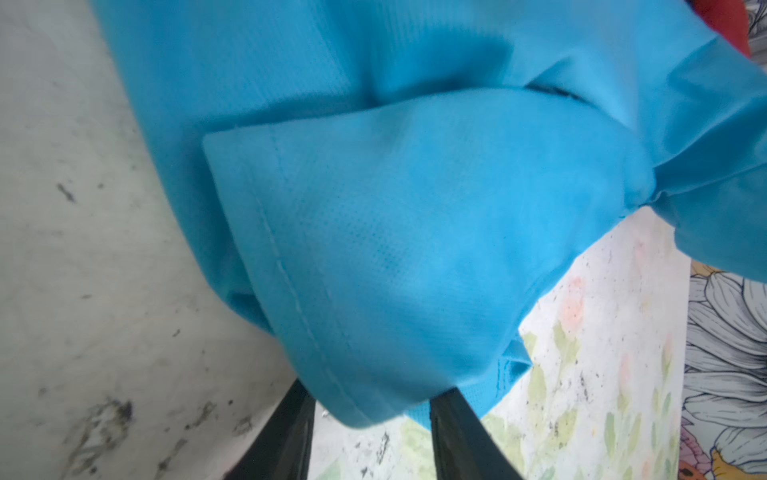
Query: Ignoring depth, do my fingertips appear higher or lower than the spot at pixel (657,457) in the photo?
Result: higher
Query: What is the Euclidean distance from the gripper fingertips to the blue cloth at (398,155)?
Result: 7.3cm
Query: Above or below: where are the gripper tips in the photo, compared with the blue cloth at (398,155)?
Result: below
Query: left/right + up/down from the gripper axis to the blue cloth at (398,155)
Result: right by 0.7cm, then up by 7.2cm
